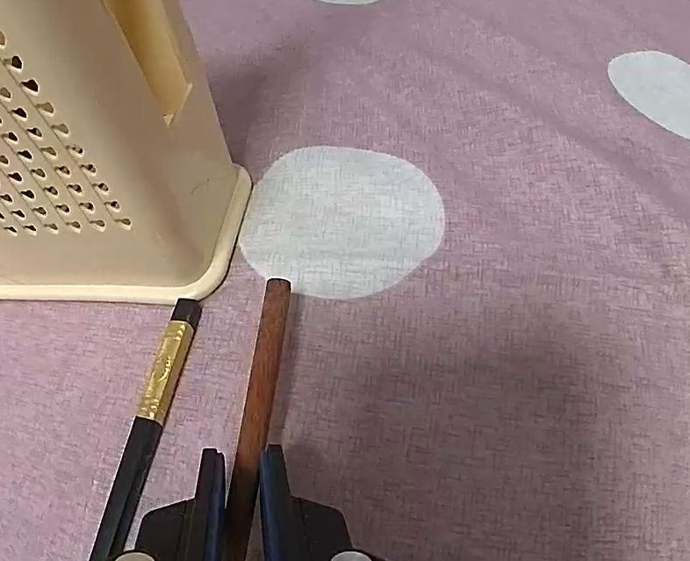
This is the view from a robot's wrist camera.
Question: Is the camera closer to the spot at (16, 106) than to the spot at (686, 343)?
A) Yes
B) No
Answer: A

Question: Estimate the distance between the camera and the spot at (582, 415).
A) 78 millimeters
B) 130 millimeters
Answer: B

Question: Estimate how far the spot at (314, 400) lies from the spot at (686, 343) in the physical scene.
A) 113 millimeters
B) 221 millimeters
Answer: A

